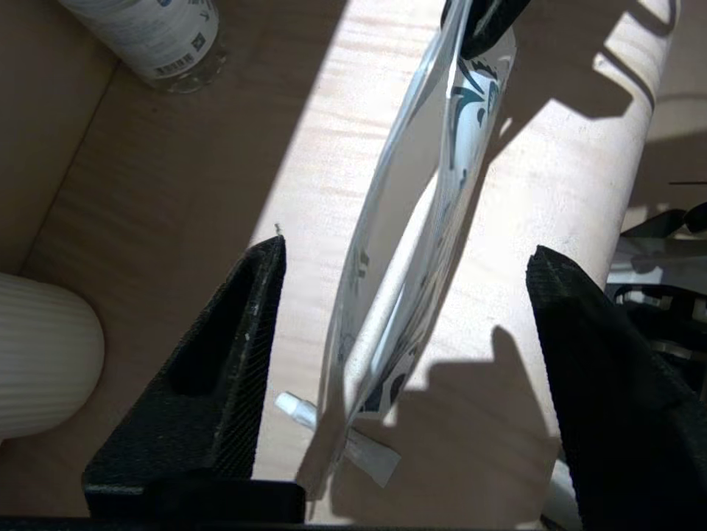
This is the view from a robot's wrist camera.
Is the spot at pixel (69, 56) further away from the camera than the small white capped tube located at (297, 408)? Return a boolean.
true
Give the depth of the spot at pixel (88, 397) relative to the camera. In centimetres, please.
around 29.5 cm
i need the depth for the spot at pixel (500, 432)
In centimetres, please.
around 25.0 cm
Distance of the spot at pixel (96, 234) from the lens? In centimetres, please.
around 32.0 cm
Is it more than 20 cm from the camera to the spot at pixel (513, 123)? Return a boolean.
true
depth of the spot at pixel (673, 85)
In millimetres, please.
around 1008 mm
